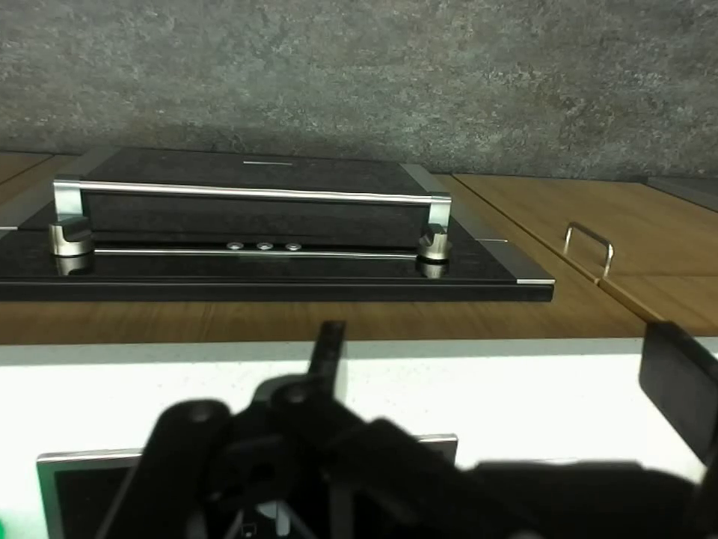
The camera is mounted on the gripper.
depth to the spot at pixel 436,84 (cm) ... 116.4
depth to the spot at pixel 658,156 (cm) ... 129.4
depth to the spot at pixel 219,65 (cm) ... 111.9
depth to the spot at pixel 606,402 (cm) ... 43.5
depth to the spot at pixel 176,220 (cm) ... 64.3
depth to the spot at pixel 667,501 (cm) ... 8.5
